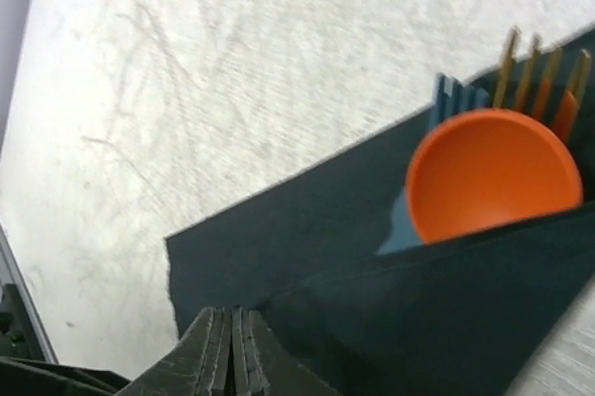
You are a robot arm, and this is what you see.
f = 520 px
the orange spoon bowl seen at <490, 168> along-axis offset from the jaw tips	0.019m.
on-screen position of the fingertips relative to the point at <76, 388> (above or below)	Above.
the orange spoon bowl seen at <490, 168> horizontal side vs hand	Right.
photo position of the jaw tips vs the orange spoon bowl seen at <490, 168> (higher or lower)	Lower.
